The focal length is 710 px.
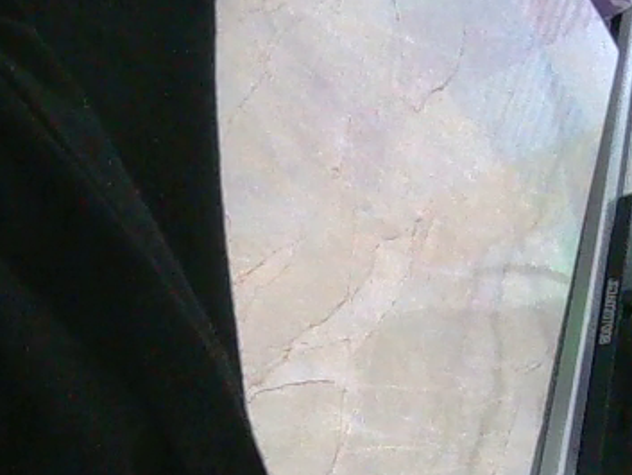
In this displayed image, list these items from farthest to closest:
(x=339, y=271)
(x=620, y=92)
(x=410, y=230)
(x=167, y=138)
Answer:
1. (x=620, y=92)
2. (x=410, y=230)
3. (x=339, y=271)
4. (x=167, y=138)

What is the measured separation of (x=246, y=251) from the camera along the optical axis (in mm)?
198

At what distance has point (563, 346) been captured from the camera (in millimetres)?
327

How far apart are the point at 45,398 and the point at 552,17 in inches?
15.85

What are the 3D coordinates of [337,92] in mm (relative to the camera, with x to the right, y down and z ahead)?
(7, -50, 254)

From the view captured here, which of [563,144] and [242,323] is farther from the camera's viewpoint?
[563,144]

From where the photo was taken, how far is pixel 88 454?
10.9cm

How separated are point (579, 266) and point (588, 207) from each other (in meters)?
0.046

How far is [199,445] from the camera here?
11.1cm

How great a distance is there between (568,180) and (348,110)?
0.573ft

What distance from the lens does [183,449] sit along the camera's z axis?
0.111m

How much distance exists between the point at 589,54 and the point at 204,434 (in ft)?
1.398

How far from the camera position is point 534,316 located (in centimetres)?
31.1

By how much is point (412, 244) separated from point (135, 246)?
0.150 meters

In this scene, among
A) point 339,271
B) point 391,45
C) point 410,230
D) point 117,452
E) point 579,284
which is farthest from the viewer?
point 579,284

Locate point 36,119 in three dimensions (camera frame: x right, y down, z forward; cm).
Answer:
(-5.3, -2.2, 13.1)

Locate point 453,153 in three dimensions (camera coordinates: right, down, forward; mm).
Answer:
(56, -34, 301)

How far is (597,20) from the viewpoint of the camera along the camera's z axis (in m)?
0.499

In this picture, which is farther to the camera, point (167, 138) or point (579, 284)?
point (579, 284)

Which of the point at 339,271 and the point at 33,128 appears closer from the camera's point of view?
the point at 33,128

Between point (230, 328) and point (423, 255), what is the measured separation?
0.117m

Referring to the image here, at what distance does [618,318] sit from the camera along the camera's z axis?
1.147ft

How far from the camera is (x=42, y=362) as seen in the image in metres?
0.113
